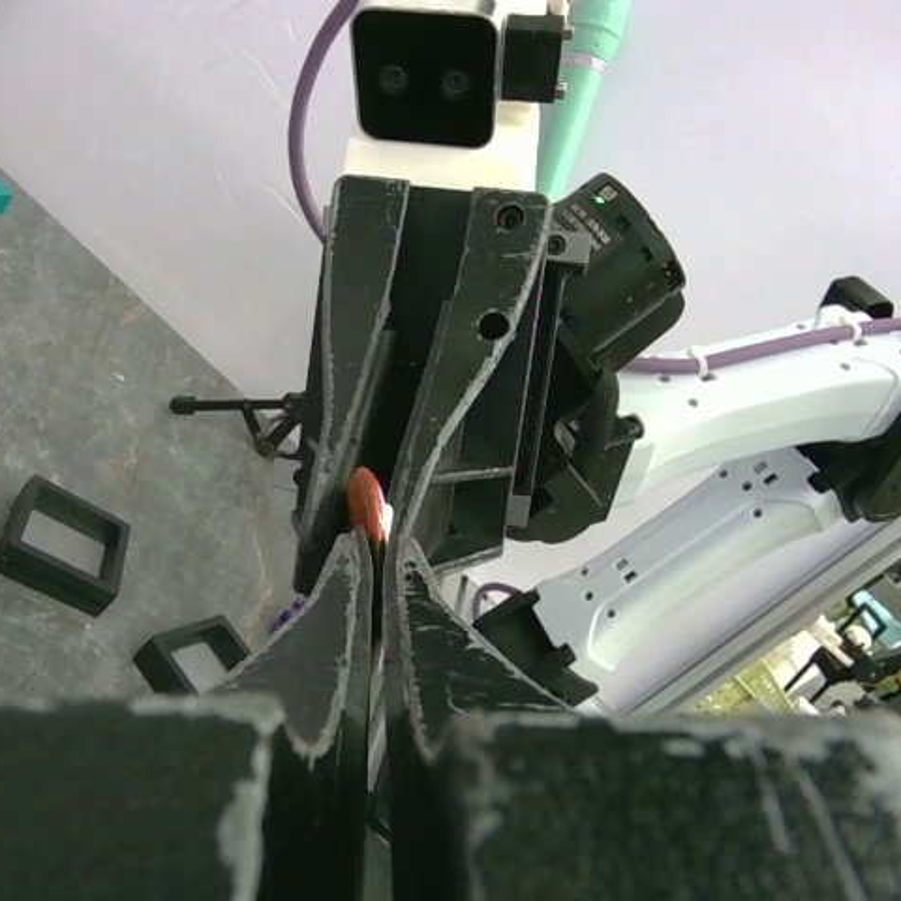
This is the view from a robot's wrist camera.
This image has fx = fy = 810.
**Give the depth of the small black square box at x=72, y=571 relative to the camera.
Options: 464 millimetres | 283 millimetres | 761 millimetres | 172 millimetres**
464 millimetres

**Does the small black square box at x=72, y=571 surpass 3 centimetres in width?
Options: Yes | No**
Yes

